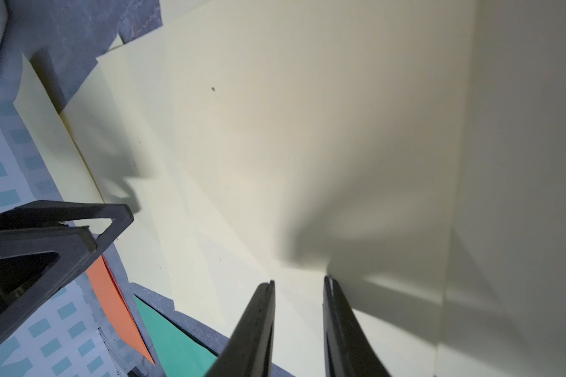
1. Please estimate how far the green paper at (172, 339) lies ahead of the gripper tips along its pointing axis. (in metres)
0.08 metres
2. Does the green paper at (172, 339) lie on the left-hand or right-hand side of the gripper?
Left
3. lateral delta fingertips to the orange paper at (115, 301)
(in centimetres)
30 centimetres left
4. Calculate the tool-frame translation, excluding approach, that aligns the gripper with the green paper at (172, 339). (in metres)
0.15 metres left / 0.18 metres down
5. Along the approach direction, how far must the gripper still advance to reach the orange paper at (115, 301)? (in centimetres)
17 centimetres
